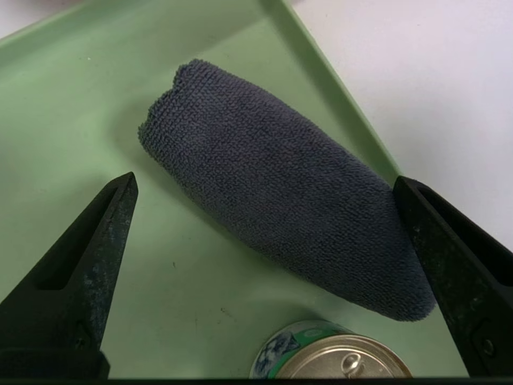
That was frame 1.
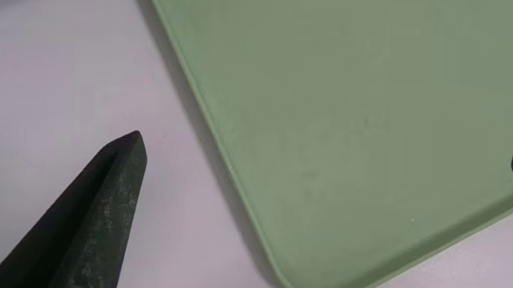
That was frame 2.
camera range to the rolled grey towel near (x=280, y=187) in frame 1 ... 11.9cm
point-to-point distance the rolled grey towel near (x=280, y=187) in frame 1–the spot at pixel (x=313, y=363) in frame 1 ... 6.9cm
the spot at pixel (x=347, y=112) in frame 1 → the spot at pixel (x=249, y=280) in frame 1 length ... 10.0cm
